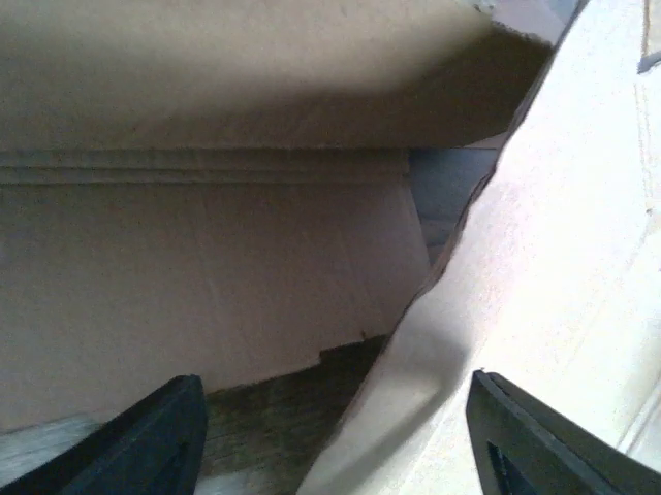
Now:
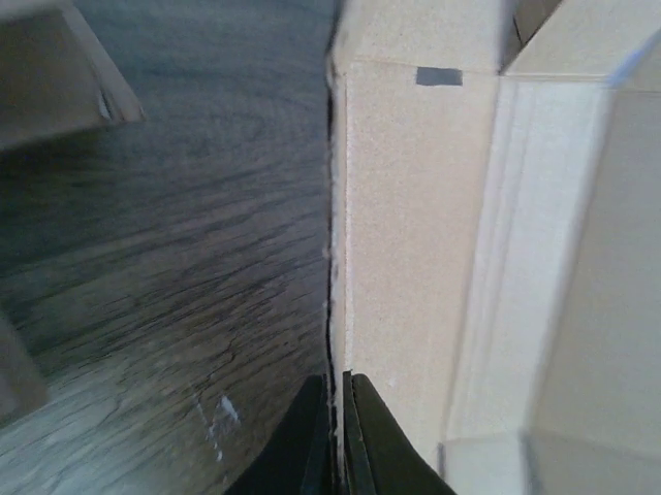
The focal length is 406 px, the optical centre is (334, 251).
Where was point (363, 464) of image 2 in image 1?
on the gripper
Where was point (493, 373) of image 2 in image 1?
out of view
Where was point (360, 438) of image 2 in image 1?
on the gripper
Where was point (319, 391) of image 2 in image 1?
on the gripper
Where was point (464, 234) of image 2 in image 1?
out of view
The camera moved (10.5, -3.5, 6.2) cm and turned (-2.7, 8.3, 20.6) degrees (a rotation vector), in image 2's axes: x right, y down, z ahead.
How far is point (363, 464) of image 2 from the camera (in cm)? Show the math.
Match in image 1: it moves with the camera, so can't triangulate
Estimated depth: about 5.6 cm
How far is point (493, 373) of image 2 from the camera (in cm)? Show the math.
Match in image 1: out of view, so can't triangulate
Estimated depth: about 20.5 cm
